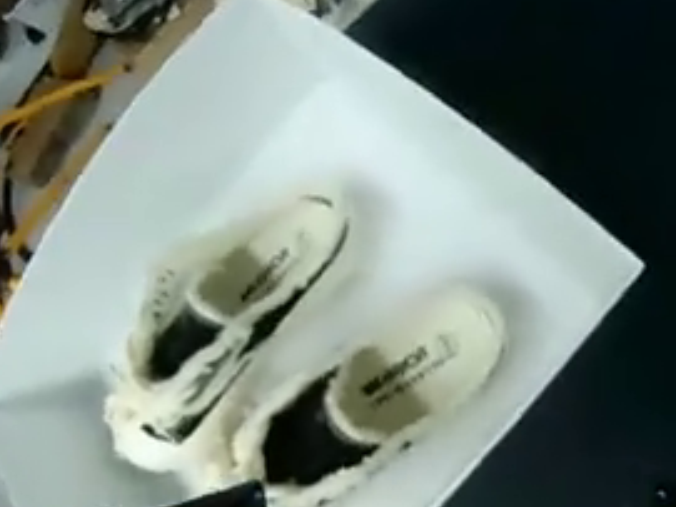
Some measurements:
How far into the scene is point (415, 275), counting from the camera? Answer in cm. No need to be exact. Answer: Somewhere near 37cm.
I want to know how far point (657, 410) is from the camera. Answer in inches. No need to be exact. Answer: 12in from the camera.
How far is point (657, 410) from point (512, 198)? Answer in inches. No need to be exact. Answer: About 7in apart.
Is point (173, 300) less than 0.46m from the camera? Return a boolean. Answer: true
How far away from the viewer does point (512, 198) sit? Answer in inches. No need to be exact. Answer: 11in or so.
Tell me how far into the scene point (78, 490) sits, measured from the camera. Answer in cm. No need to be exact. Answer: It's 35cm away.
